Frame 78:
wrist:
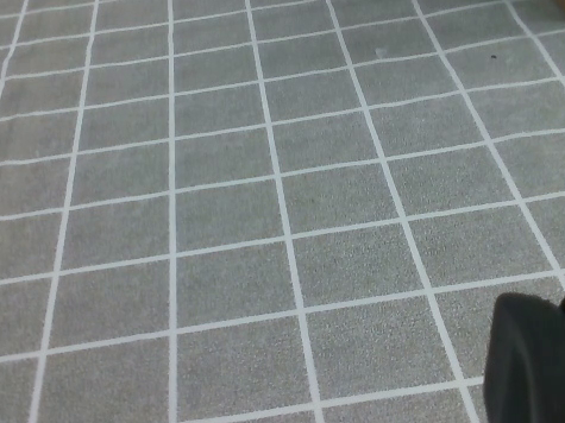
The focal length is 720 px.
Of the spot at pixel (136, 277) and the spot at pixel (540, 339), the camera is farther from the spot at pixel (136, 277).
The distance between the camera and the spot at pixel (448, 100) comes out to 35.0 cm.
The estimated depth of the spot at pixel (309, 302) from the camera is 27.0 cm.
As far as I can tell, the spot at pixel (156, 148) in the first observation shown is 34.7 cm from the camera.
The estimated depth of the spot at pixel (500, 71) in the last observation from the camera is 36.2 cm.
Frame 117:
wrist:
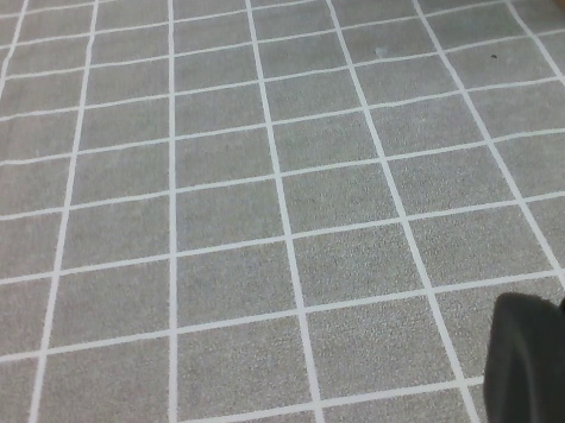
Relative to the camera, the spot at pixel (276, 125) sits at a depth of 35.1 cm.
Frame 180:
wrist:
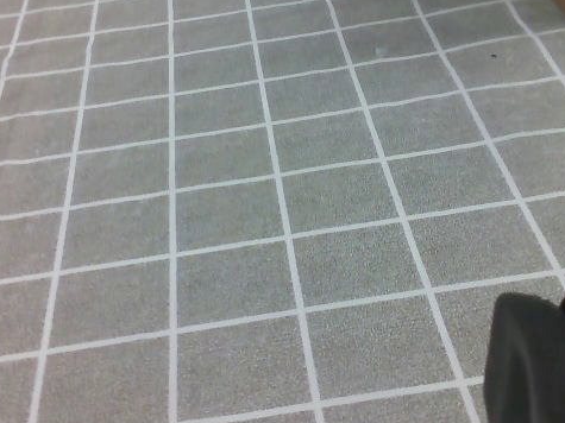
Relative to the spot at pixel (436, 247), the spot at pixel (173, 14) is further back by 16.0 cm.
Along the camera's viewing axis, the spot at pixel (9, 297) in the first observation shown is 28.7 cm out.
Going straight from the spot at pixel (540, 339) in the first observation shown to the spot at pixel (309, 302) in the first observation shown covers 16.9 cm.
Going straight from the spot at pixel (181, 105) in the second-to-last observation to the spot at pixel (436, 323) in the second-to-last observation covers 18.3 cm.
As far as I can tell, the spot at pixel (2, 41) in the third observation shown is 43.9 cm from the camera.
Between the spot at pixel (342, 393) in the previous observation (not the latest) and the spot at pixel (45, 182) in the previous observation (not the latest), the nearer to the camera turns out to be the spot at pixel (342, 393) in the previous observation (not the latest).
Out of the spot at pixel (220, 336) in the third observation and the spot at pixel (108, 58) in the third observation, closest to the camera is the spot at pixel (220, 336) in the third observation.
